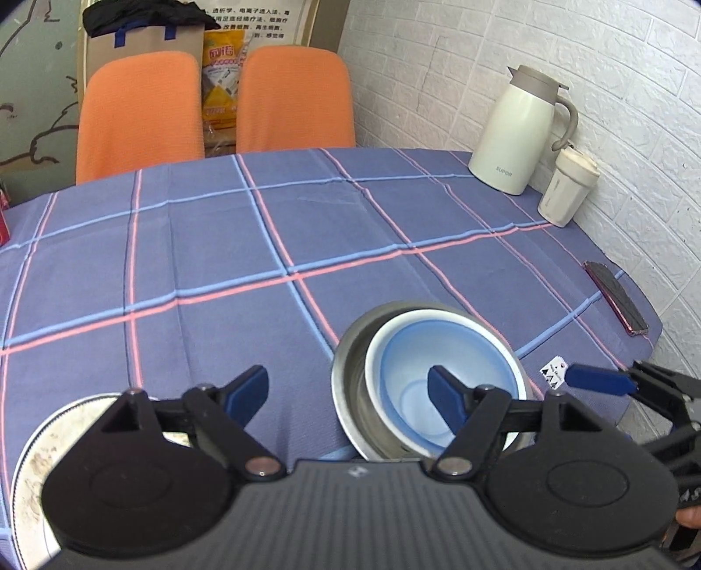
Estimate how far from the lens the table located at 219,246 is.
About 30.8 cm.
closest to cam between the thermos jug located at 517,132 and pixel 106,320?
Pixel 106,320.
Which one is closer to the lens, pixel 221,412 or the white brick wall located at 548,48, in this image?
Pixel 221,412.
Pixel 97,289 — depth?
About 23.1 cm.
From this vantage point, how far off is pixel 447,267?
About 36.4 cm.
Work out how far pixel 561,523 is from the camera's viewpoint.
About 3.9 cm.
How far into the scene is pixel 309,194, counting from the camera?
About 41.0 cm.
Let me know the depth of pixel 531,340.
About 31.1 cm.
